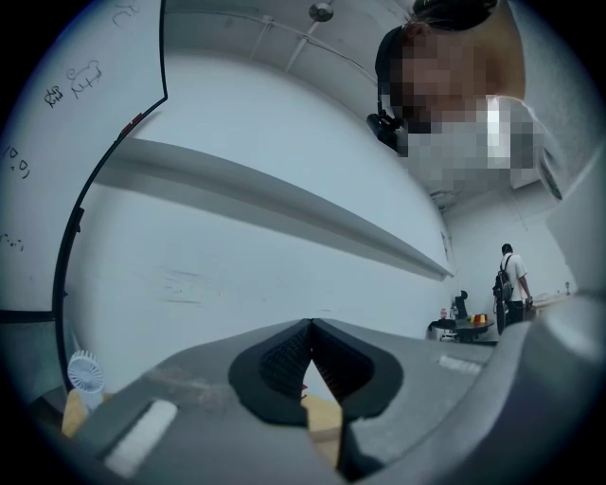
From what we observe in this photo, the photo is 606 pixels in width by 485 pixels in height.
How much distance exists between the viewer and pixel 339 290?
0.727 m

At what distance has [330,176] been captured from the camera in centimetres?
67.7

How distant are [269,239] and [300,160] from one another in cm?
38.8

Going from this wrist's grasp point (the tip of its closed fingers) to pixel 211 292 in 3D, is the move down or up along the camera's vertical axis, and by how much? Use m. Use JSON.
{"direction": "down", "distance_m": 0.115}

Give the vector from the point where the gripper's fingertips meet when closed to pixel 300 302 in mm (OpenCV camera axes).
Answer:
(-33, 200, 495)

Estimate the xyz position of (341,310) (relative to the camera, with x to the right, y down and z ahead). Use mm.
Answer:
(184, 341, 702)

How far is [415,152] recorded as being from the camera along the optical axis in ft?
5.022

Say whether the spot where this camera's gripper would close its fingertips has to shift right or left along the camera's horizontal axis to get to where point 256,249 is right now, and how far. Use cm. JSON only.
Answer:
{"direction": "left", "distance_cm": 21.3}

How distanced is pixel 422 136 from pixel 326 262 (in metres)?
2.113

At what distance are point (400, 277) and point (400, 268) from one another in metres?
0.078

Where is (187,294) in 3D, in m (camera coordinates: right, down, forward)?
(-0.413, 0.170, 0.401)

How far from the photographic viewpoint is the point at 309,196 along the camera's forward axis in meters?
0.604

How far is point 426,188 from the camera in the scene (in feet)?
6.787

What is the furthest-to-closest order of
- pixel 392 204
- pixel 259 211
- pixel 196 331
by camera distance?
pixel 392 204 → pixel 259 211 → pixel 196 331

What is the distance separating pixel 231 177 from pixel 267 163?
6.22 inches

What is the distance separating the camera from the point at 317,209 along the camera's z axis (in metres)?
0.693

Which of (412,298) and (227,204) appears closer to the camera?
(227,204)

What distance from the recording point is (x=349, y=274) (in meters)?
0.793

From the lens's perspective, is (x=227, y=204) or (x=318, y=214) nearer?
(x=227, y=204)

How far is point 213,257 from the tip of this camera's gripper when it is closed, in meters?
0.508

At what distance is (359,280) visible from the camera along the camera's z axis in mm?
819

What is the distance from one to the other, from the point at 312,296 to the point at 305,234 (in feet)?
0.982

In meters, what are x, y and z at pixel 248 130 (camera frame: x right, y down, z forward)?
(-0.253, -0.505, 0.499)

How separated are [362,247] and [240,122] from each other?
38.06 inches

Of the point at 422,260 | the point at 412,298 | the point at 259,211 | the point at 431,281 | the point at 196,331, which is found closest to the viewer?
the point at 196,331

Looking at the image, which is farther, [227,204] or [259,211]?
[259,211]

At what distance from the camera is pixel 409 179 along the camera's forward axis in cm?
155.6
